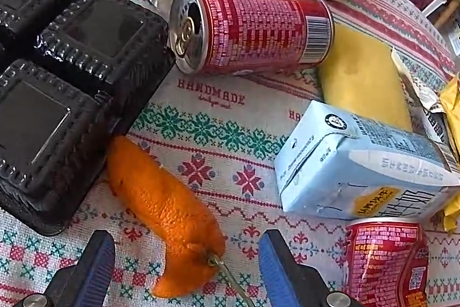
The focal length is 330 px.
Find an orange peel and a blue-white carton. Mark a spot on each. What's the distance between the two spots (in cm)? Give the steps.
Orange peel: pixel (167, 216), depth ≈ 13.0 cm
Blue-white carton: pixel (360, 167), depth ≈ 13.2 cm
Difference across the image ≈ 8.6 cm
Depth difference = 13.2 - 13.0 = 0.2 cm
Distance = √(difference across the image² + depth difference²) = √(8.6² + 0.2²) = 8.6 cm
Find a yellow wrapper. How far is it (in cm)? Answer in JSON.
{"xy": [365, 76], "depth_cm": 19.0}
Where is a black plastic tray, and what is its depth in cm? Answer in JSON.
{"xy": [22, 92], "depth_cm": 11.6}
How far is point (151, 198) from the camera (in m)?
0.13
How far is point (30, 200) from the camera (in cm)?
10.9
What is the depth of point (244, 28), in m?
0.15
